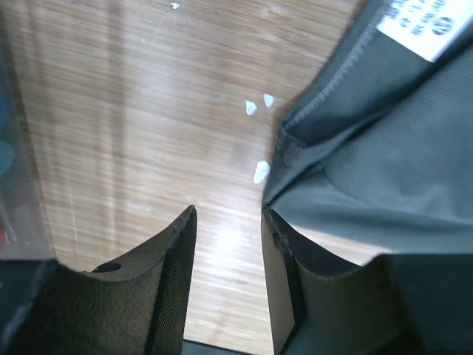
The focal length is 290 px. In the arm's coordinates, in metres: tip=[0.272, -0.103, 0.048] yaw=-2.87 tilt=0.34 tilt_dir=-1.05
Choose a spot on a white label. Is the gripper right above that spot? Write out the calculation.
White label: pixel (424, 26)
Spot straight below the gripper: (236, 175)
Error right in the picture ~ 0.082 m
Error up in the picture ~ 0.086 m
Picture right, in the arm's axes = (cos(yaw), sin(yaw)) = (cos(-2.87), sin(-2.87)) = (-0.963, -0.268)
Picture up, in the arm's axes = (-sin(yaw), cos(yaw)) = (0.268, -0.963)
Move = error right * picture right + error up * picture up = 0.082 * (-0.963, -0.268) + 0.086 * (0.268, -0.963) = (-0.056, -0.105) m
New position = tip + move = (0.272, -0.103) + (-0.056, -0.105) = (0.216, -0.208) m
Distance to move = sqrt((-0.056)**2 + (-0.105)**2) = 0.119 m
Lined up (within 0.02 m)? 0.119 >= 0.02, so no
